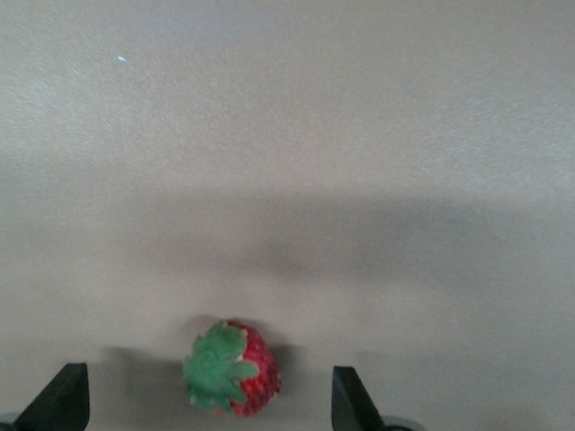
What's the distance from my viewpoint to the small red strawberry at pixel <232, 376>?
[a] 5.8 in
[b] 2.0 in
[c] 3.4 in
a
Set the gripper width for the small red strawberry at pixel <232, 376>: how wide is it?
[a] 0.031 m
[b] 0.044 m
a
